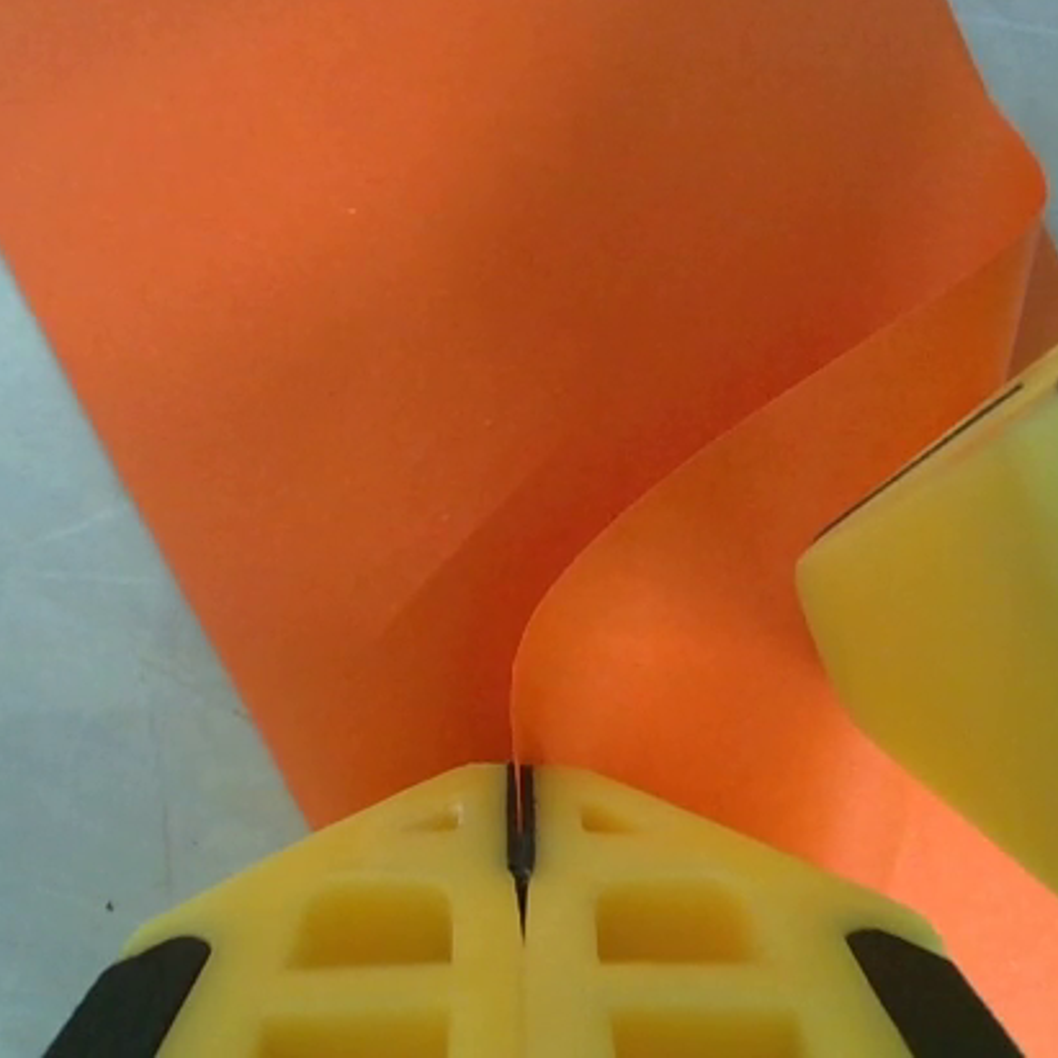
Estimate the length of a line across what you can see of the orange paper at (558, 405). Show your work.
True size ~ 9.6 cm
Edges: (189, 599), (1028, 159)
Size in pixels = sqrt((1028 - 189)**2 + (599 - 159)**2) = 947 px
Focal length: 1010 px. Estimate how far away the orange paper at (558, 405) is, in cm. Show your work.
Depth = focal length * true size / size in pixels = 1010 * 9.6 / 947 = 10.2 cm
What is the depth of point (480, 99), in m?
0.095
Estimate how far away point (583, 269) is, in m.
0.097
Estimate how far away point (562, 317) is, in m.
0.097
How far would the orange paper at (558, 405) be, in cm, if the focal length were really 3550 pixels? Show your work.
Depth = focal length * true size / size in pixels = 3550 * 9.6 / 947 = 36.0 cm
